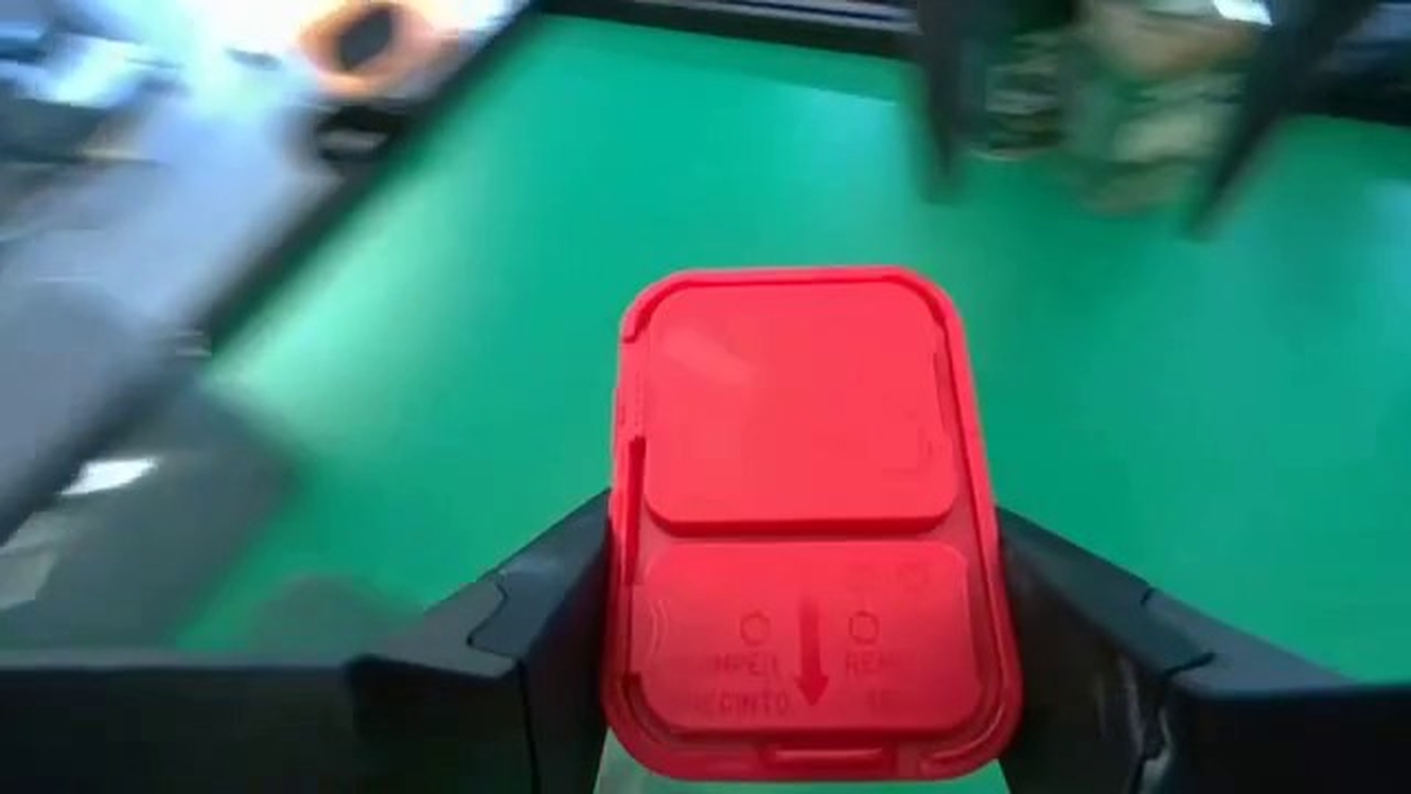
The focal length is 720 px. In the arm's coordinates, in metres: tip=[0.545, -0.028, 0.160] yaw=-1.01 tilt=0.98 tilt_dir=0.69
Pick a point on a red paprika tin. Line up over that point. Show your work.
Red paprika tin: at (805, 519)
Spot straight below the gripper: (778, 530)
Gap right in the picture ≈ 0.005 m
Gap up in the picture ≈ -0.011 m
Picture right, in the arm's axes = (cos(yaw), sin(yaw)) = (cos(-1.01), sin(-1.01)) = (0.532, -0.847)
Picture up, in the arm's axes = (-sin(yaw), cos(yaw)) = (0.847, 0.532)
Move = gap right × picture right + gap up × picture up = 0.005 × (0.532, -0.847) + (-0.011) × (0.847, 0.532) = (-0.007, -0.010) m
New position = tip + move = (0.545, -0.028) + (-0.007, -0.010) = (0.538, -0.038) m
Distance to move = √((-0.007)² + (-0.010)²) = 0.012 m
Lined up to begin with (within 0.02 m)? 0.012 < 0.02, so yes
